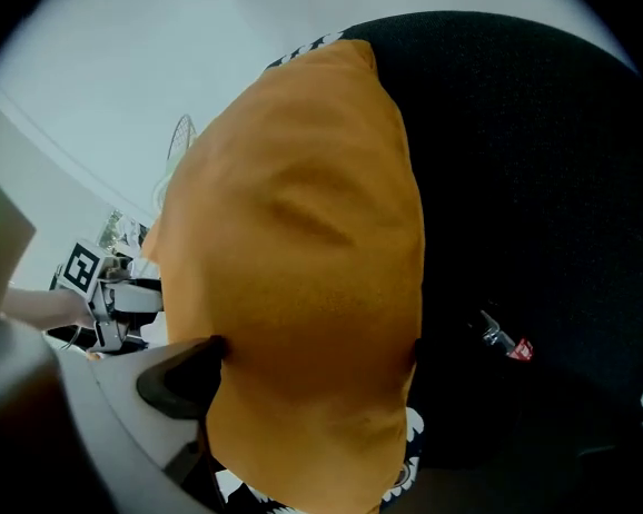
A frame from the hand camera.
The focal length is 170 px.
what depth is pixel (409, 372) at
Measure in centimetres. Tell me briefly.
The camera's distance to pixel (409, 372) comes out to 10 centimetres.
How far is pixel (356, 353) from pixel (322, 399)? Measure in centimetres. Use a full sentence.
A straight line from pixel (356, 353) to pixel (322, 399) would be 5 centimetres long.
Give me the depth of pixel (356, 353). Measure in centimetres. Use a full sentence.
Seen from the camera, pixel (356, 353) lies at a depth of 10 centimetres.
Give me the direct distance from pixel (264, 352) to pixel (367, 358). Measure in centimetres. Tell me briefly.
The distance separating pixel (264, 352) and pixel (367, 358) is roughly 7 centimetres.
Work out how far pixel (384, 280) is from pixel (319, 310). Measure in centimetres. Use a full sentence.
The vector from pixel (384, 280) to pixel (319, 310) has a length of 5 centimetres.
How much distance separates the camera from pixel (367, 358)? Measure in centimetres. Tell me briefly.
The camera sees pixel (367, 358) at a depth of 10 centimetres.
